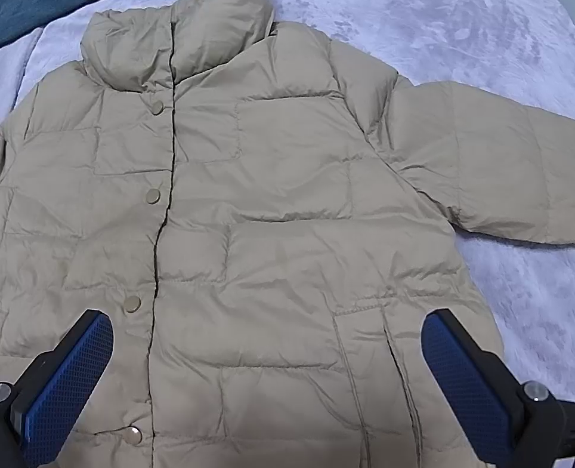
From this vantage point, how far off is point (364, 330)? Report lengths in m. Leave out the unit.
0.256

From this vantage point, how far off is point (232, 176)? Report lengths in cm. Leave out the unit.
31.7

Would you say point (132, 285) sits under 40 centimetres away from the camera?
yes

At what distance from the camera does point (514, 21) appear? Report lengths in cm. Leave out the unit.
38.5

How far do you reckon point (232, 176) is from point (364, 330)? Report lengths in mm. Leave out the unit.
171

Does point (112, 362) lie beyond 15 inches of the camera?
no

